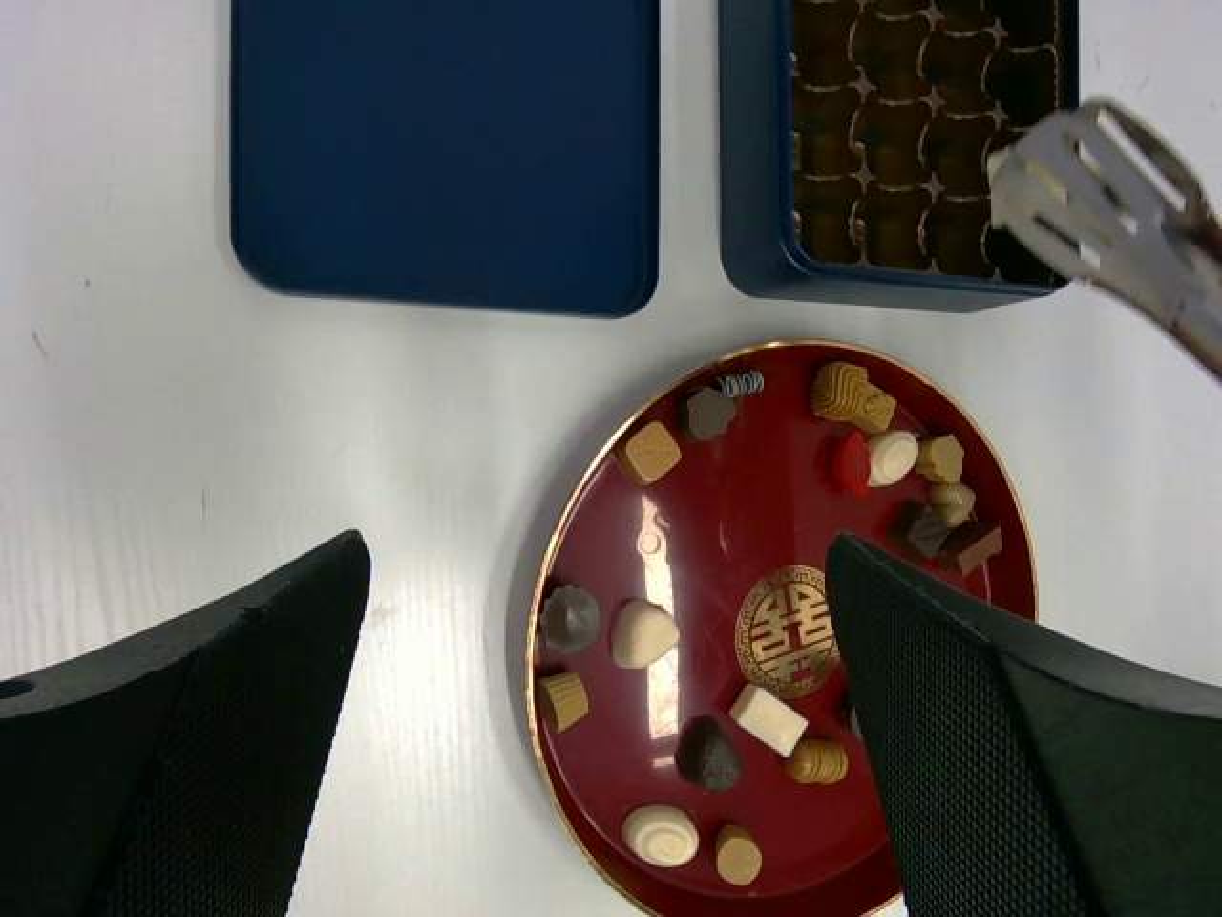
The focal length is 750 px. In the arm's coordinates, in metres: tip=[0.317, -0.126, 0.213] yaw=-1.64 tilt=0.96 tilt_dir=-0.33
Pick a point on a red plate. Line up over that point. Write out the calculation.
Red plate: at (739, 524)
Going straight down, the gripper lands at: (445, 520)
Gap right in the picture: about 0.148 m
Gap up in the picture: about -0.005 m
Picture right, in the arm's axes = (cos(yaw), sin(yaw)) = (cos(-1.64), sin(-1.64)) = (-0.069, -0.998)
Picture up, in the arm's axes = (-sin(yaw), cos(yaw)) = (0.998, -0.069)
Move = gap right * picture right + gap up * picture up = 0.148 * (-0.069, -0.998) + (-0.005) * (0.998, -0.069) = (-0.015, -0.147) m
Target = tip + move = (0.317, -0.126) + (-0.015, -0.147) = (0.302, -0.273) m
Length of the move = sqrt((-0.015)^2 + (-0.147)^2) = 0.148 m
Lined up before moving (within 0.02 m)? 0.148 >= 0.02, so no
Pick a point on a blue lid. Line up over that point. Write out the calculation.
Blue lid: at (434, 151)
Going straight down, the gripper lands at: (445, 520)
Gap right in the picture: about -0.007 m
Gap up in the picture: about 0.165 m
Picture right, in the arm's axes = (cos(yaw), sin(yaw)) = (cos(-1.64), sin(-1.64)) = (-0.069, -0.998)
Picture up, in the arm's axes = (-sin(yaw), cos(yaw)) = (0.998, -0.069)
Move = gap right * picture right + gap up * picture up = -0.007 * (-0.069, -0.998) + 0.165 * (0.998, -0.069) = (0.165, -0.004) m
Target = tip + move = (0.317, -0.126) + (0.165, -0.004) = (0.482, -0.130) m
Length of the move = sqrt(0.165^2 + (-0.004)^2) = 0.165 m
Lined up before moving (within 0.02 m)? 0.165 >= 0.02, so no
